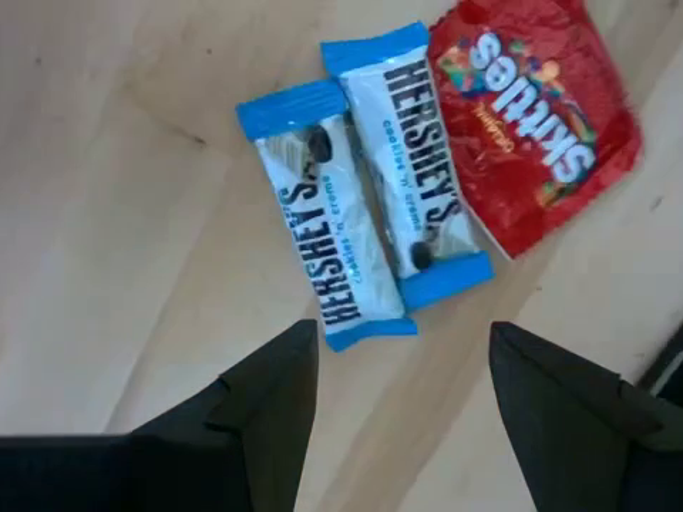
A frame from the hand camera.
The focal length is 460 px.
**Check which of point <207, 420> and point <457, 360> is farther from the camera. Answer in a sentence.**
From the camera's viewpoint, the farther of point <207, 420> and point <457, 360> is point <457, 360>.

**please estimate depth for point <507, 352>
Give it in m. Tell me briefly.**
Point <507, 352> is at a depth of 0.093 m.

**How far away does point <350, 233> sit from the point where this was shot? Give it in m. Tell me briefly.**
By my estimate, point <350, 233> is 0.153 m from the camera.

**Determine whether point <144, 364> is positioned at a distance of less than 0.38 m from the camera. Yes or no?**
yes

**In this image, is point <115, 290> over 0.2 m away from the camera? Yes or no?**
no

